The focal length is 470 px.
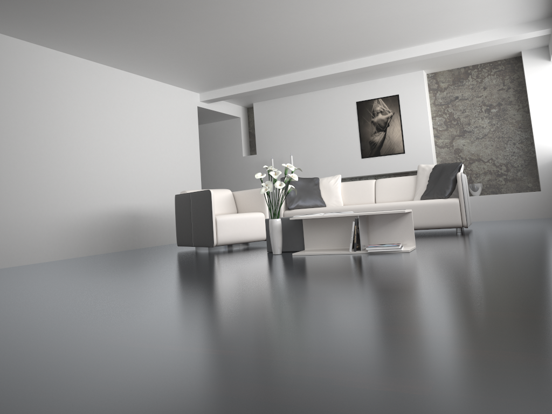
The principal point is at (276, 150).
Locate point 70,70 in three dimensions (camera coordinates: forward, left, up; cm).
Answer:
(591, 256, 99)

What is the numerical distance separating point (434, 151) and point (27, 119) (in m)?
5.97

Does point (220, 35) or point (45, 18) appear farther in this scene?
point (220, 35)

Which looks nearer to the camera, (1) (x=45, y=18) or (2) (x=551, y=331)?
(2) (x=551, y=331)

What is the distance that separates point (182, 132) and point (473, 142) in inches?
185

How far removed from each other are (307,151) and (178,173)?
2448 mm

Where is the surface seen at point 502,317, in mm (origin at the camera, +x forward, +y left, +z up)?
(1500, -714, -528)

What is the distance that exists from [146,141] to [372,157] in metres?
3.74

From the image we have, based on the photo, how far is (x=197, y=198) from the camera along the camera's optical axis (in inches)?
207

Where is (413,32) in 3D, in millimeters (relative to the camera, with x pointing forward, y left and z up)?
(6017, -1746, 1495)

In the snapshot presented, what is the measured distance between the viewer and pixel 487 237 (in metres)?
4.39

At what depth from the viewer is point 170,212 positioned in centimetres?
723

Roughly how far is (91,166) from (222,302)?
4483 millimetres

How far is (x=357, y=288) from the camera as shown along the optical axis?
7.26 feet

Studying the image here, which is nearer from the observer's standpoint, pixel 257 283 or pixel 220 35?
pixel 257 283

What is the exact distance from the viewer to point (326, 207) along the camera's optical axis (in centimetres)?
586

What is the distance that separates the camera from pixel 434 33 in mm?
6111

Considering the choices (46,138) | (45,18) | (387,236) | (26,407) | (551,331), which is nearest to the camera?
(26,407)

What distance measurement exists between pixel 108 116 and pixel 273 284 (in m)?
4.62

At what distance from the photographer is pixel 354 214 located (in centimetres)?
379

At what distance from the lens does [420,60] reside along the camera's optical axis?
675cm

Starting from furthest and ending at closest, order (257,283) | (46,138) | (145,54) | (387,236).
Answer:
1. (145,54)
2. (46,138)
3. (387,236)
4. (257,283)

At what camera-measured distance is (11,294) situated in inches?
113
